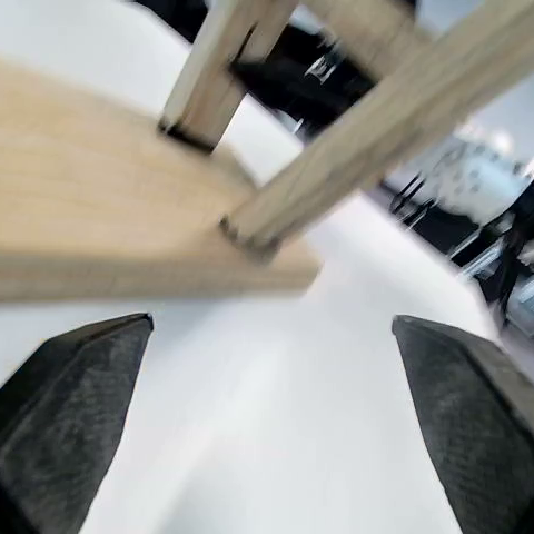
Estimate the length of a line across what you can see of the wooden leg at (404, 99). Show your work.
Physical span ≈ 3.4 cm
Edge pixels: (388, 75), (434, 141)
Span in the image = √((434 - 388)² + (141 - 75)²) = 80 px
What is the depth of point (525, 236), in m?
0.30
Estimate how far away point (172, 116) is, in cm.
23.6
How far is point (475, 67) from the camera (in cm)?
12.3
